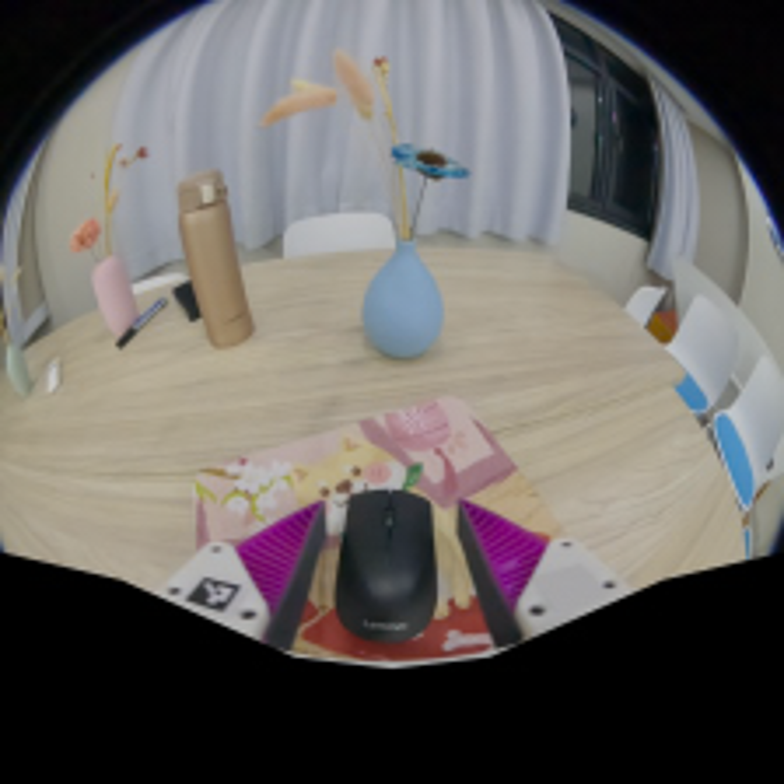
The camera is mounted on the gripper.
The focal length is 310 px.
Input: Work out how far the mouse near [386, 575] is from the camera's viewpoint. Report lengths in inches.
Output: Roughly 5.5 in.
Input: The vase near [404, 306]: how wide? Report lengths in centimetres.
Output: I'd put it at 7.5 cm.
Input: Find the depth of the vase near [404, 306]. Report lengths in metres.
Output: The camera is 0.277 m from the vase near [404, 306].
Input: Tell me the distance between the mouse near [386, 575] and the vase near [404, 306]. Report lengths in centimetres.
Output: Close to 22.3 cm.
